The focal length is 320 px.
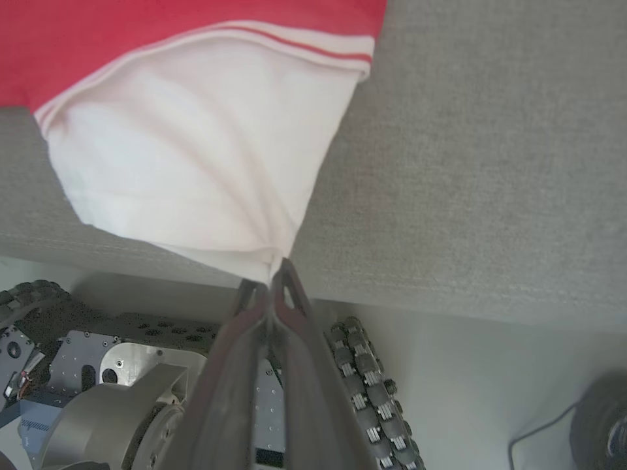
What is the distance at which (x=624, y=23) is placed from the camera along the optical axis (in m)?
0.151

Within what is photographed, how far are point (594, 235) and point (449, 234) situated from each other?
6.8 centimetres

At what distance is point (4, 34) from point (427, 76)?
0.693ft

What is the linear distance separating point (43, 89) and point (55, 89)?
1.0 centimetres

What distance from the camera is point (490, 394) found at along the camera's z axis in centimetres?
24.3

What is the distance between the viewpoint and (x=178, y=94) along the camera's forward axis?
0.440 ft

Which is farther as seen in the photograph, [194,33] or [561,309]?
[561,309]

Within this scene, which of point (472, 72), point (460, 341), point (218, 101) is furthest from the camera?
point (460, 341)

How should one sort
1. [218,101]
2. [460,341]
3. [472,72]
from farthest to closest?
[460,341] > [472,72] > [218,101]

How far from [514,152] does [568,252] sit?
5.8 cm

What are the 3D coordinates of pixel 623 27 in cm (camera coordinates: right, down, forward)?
(13.7, -9.2, 15.1)

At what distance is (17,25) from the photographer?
14.6 centimetres

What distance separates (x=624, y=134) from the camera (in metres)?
0.157

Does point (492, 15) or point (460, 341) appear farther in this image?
point (460, 341)

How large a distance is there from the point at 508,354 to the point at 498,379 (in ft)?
0.069

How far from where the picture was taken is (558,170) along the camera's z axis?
160mm

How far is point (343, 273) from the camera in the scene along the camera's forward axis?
17.5 cm

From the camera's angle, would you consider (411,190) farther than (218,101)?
Yes

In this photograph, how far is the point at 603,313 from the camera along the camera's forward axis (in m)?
0.172

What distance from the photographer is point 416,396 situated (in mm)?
264

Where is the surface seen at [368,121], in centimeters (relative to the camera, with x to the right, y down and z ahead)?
(2.6, -5.4, 15.9)

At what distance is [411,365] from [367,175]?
0.177 metres

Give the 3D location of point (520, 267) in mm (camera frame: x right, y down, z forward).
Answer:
(105, 17, 169)
